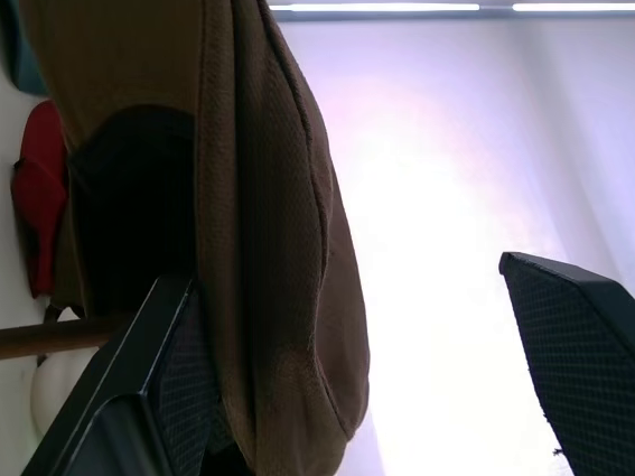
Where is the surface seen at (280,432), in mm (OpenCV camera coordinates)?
(-8, 41, 93)

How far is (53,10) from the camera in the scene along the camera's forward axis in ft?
0.388

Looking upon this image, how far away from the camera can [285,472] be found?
0.317ft

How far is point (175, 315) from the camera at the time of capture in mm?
73

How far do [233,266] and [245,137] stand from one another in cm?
2.4

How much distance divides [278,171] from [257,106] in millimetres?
13

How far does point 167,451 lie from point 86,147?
106mm

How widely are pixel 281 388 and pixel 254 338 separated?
0.038 feet

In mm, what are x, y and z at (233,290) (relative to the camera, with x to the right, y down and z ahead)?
(-16, 10, 84)

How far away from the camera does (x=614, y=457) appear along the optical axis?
67 millimetres

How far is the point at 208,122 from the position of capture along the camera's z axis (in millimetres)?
78

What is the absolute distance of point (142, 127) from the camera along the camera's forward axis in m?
0.128

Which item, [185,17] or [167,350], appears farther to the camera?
[185,17]

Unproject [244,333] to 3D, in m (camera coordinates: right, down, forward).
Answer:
(-0.015, 0.019, 0.088)

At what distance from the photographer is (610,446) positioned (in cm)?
6.8

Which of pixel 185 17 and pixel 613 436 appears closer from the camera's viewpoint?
pixel 613 436

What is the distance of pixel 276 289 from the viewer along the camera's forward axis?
85mm

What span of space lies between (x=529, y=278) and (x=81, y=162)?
13.2 cm

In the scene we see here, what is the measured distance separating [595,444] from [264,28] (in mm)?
91

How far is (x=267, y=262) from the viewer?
8.4 cm
